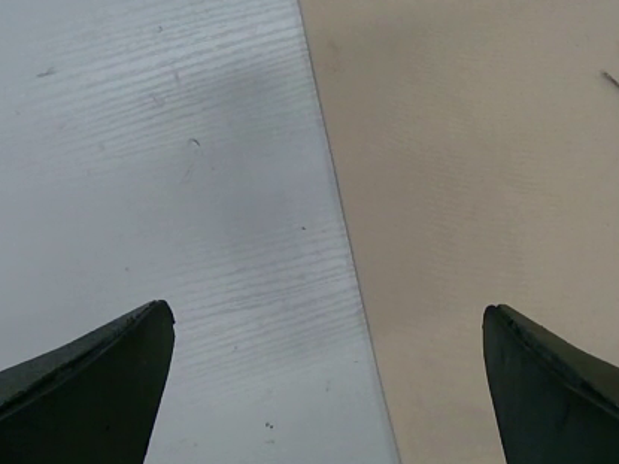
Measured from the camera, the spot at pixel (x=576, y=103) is 0.31 metres away.
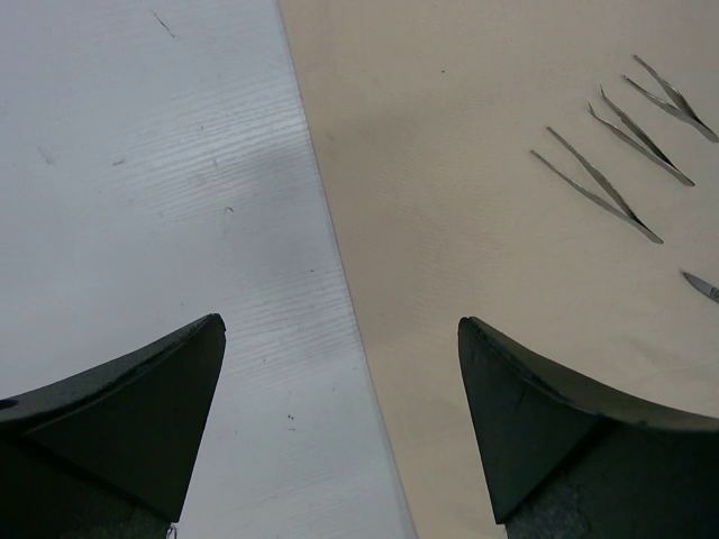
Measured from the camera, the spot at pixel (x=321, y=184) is 0.30 metres away.
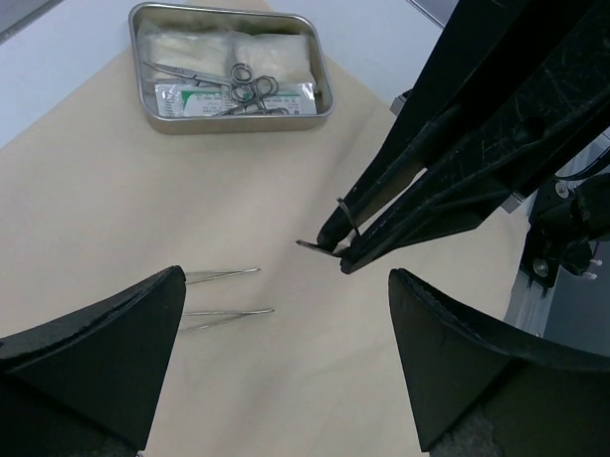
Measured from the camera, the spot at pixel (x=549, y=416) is 0.05 metres away.
